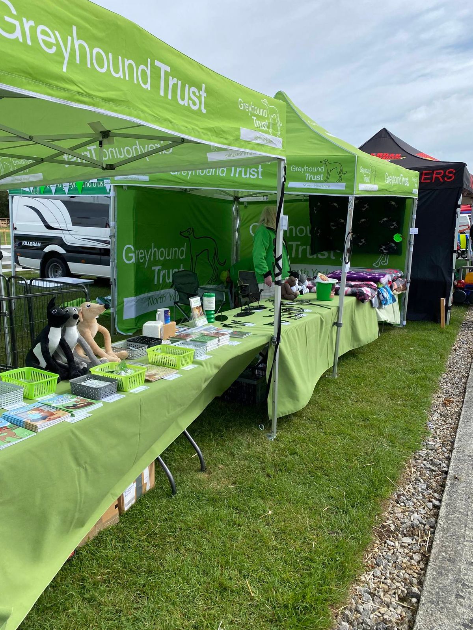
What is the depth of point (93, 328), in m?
2.148
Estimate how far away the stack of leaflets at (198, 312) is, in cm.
315.4
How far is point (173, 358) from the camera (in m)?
2.301
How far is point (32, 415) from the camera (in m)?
1.601
